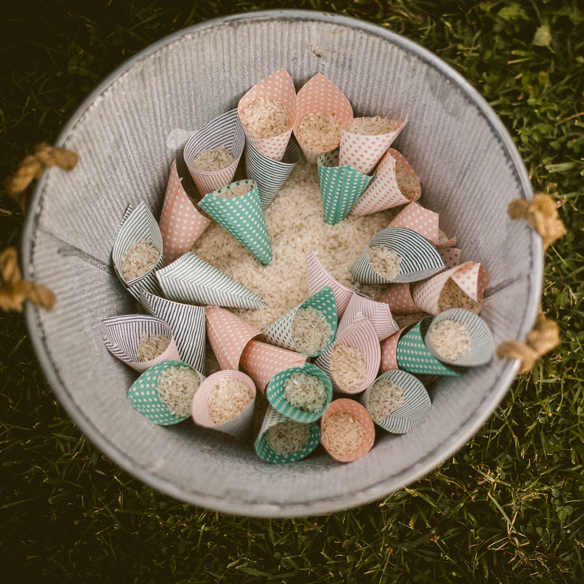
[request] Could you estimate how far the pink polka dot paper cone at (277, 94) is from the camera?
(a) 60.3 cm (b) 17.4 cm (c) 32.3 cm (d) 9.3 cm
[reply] a
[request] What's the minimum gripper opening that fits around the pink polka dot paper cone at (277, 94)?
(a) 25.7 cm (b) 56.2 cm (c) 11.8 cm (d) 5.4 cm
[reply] d
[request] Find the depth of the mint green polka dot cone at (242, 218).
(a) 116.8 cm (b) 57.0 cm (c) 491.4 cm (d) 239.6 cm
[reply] b
